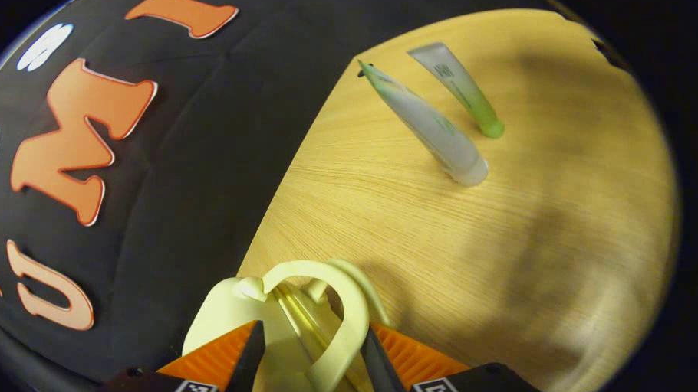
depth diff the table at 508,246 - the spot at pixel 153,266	-24.5 centimeters
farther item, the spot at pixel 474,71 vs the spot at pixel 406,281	the spot at pixel 474,71
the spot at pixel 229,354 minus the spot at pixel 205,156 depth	-39.8 centimeters
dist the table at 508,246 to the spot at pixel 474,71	30.3 centimeters
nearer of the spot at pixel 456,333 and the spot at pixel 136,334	the spot at pixel 456,333
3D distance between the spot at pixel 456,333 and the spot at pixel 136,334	78.1 centimeters
